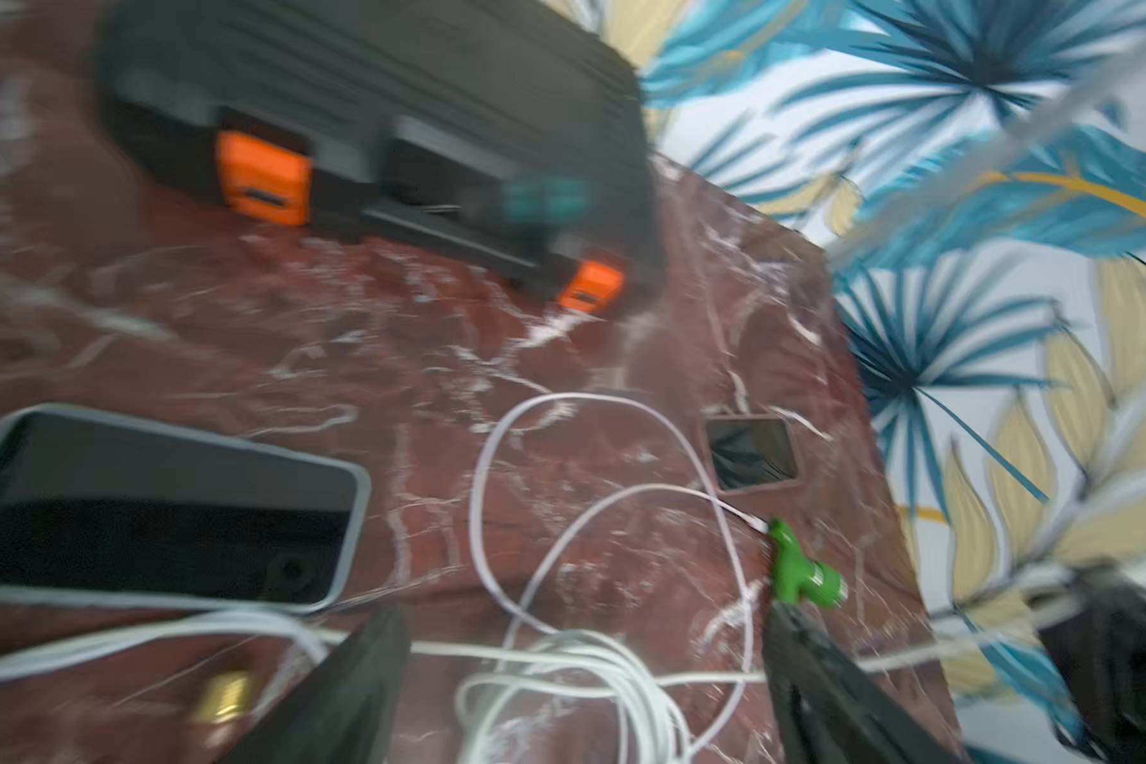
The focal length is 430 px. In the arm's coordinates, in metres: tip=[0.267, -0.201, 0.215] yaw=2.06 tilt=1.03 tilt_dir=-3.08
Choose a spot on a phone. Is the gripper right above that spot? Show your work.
Phone: pixel (163, 510)
Going straight down, the gripper lands at: (383, 602)
Gap right in the picture ~ -0.110 m
Gap up in the picture ~ 0.040 m
Picture right, in the arm's axes = (cos(yaw), sin(yaw)) = (cos(2.06), sin(2.06)) = (-0.470, 0.883)
Picture up, in the arm's axes = (-sin(yaw), cos(yaw)) = (-0.883, -0.470)
Move = gap right * picture right + gap up * picture up = -0.110 * (-0.470, 0.883) + 0.040 * (-0.883, -0.470) = (0.016, -0.116) m
Target = tip + move = (0.267, -0.201) + (0.016, -0.116) = (0.283, -0.317) m
Length of the move = sqrt(0.016**2 + (-0.116)**2) = 0.117 m
Lined up (within 0.02 m)? 0.117 >= 0.02, so no
